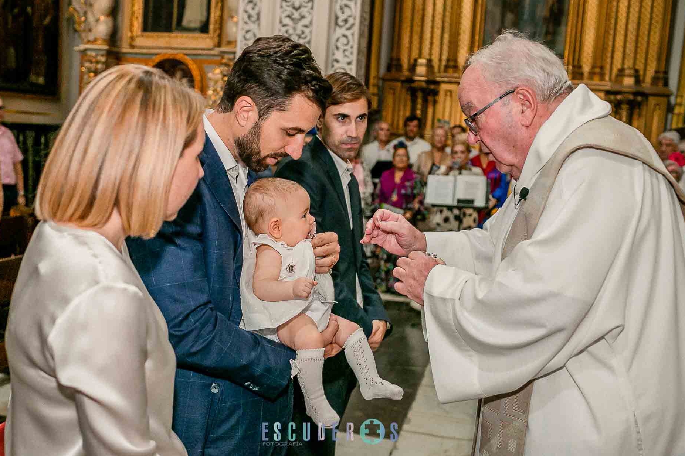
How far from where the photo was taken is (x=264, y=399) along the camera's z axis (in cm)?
191

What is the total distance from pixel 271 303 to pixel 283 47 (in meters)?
0.77

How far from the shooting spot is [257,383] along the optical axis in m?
1.80

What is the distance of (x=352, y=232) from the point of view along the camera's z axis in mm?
2724

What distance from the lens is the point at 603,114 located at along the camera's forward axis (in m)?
1.90

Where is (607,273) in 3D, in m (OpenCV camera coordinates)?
(0.65, 0.11, 1.67)

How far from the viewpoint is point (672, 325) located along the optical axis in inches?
68.1

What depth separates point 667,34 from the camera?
10.4 meters

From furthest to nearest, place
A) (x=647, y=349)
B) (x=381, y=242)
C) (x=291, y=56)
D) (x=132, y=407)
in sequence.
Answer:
(x=381, y=242) → (x=291, y=56) → (x=647, y=349) → (x=132, y=407)

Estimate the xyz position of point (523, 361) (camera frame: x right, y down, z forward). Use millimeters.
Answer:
(456, 336, 1702)

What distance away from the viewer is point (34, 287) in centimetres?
113

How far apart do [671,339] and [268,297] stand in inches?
43.9

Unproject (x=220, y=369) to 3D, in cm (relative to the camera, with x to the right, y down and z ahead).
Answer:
(-31, 36, 173)

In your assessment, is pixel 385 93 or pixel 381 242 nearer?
pixel 381 242

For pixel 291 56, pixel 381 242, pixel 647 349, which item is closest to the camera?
pixel 647 349

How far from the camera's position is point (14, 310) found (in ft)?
3.85

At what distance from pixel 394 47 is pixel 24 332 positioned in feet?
34.5

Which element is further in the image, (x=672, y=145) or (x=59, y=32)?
(x=59, y=32)

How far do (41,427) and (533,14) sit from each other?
10995mm

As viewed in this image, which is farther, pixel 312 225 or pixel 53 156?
pixel 312 225

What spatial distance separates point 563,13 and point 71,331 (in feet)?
36.2

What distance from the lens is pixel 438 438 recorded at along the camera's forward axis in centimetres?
395

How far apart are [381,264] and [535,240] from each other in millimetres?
6190
